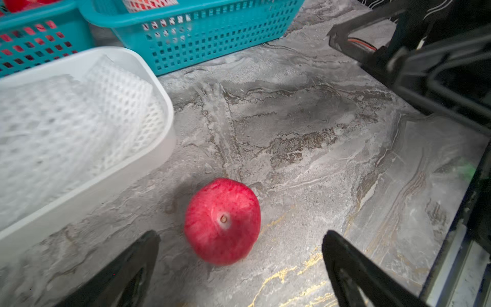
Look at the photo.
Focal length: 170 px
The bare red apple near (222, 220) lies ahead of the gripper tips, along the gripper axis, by 3.9 cm.
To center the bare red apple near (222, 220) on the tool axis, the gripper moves 1.6 cm to the left and 3.0 cm down.
